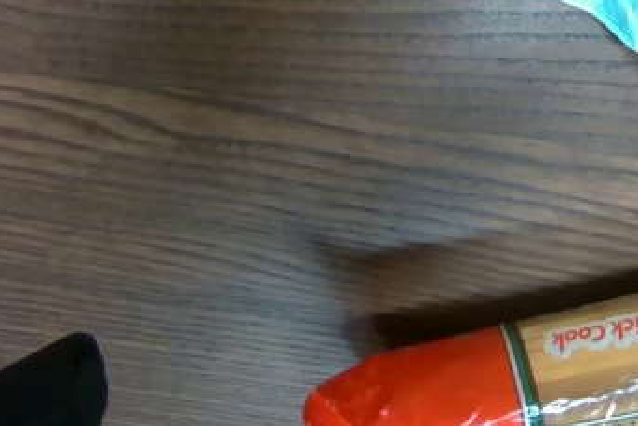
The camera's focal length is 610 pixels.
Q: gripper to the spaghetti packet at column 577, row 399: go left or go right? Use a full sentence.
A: To reach the spaghetti packet at column 577, row 399, the hand has to go right.
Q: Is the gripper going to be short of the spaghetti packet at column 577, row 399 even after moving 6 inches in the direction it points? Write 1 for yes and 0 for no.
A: 0
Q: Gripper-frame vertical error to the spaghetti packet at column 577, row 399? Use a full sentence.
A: The up/down move of the end effector in its own frame that lines it up with the spaghetti packet at column 577, row 399 is 2.9 inches down.
